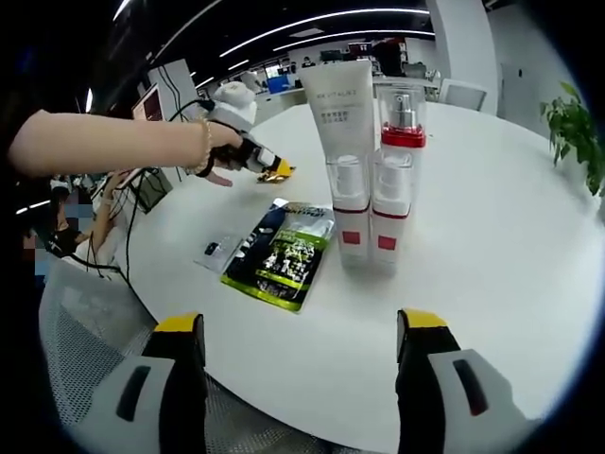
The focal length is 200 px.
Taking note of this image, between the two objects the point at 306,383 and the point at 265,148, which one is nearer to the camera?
the point at 306,383

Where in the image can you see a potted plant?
[572,127]

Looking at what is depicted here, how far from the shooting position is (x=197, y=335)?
8.0 cm

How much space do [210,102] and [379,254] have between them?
30.0cm

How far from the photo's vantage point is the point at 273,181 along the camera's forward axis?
15.19 inches

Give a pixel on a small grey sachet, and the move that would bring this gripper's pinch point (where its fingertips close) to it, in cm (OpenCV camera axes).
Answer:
[219,249], offset (-13.1, -2.3, 15.2)

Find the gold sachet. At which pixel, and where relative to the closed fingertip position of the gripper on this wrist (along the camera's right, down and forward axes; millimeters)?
(277, 173), offset (-53, -154, 228)

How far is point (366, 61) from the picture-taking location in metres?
0.107

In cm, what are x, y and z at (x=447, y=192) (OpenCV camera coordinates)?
(23.0, -5.5, 24.7)

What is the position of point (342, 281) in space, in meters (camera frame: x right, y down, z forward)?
(0.044, 0.055, 0.198)

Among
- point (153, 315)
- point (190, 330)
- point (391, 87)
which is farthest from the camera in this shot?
point (153, 315)

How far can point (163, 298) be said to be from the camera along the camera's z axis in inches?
9.20

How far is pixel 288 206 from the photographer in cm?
30.7

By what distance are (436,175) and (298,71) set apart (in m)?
0.285

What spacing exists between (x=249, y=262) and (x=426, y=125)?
0.610 metres

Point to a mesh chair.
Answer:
[76,365]

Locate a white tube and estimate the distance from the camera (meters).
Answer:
(337, 100), 0.136 meters

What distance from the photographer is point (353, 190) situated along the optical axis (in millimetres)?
138

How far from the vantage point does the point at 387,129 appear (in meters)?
0.135

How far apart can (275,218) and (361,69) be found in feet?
0.744

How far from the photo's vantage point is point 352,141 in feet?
0.507

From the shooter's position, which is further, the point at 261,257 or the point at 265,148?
the point at 265,148
